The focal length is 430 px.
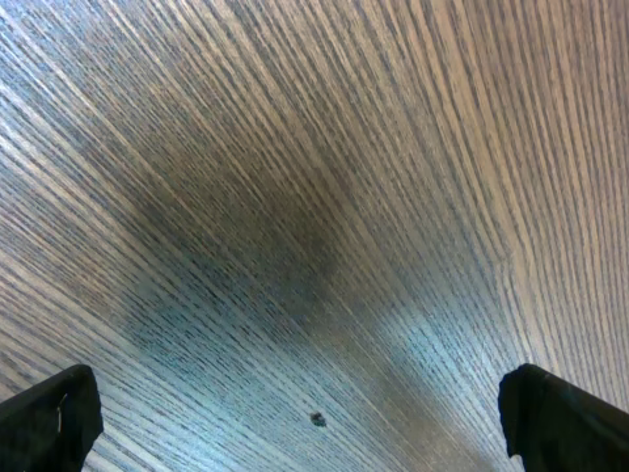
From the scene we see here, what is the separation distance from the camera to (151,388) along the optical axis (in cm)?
11.9

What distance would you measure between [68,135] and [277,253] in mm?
54

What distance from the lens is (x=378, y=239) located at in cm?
11.7

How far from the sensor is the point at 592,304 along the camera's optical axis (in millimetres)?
158

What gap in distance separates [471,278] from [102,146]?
4.29 inches

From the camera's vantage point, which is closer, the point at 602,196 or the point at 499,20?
the point at 499,20

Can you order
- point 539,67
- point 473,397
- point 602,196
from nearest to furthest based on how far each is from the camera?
1. point 539,67
2. point 602,196
3. point 473,397

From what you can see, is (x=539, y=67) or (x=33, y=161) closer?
(x=33, y=161)

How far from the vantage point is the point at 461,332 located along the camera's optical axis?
0.14 meters

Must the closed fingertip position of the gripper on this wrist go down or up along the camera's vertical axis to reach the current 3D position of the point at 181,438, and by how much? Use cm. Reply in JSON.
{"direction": "down", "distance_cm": 2.9}

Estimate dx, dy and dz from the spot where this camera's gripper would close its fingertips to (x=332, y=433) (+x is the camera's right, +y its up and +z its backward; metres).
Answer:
(0.009, -0.035, -0.054)

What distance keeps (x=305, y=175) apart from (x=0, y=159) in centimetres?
6.4

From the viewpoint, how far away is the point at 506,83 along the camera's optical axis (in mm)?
107

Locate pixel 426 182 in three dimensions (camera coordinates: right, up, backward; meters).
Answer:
(0.030, 0.014, -0.114)

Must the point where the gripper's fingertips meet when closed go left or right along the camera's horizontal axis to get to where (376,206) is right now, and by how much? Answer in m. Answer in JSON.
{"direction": "right", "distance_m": 0.019}

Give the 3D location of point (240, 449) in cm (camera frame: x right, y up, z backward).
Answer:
(-2.5, -7.1, -14.0)

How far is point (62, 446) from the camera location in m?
0.08

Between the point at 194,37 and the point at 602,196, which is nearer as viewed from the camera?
the point at 194,37

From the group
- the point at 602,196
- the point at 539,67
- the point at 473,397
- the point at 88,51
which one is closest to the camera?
the point at 88,51

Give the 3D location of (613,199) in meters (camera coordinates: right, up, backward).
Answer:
(0.096, 0.012, -0.136)

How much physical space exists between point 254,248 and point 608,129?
0.11m

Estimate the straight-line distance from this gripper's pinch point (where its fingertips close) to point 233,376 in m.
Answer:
0.04

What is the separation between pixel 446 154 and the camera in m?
0.11

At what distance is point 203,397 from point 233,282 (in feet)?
0.13

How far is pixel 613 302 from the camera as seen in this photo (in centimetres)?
16.1

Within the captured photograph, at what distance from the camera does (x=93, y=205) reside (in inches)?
3.63

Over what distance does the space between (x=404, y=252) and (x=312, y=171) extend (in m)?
0.04
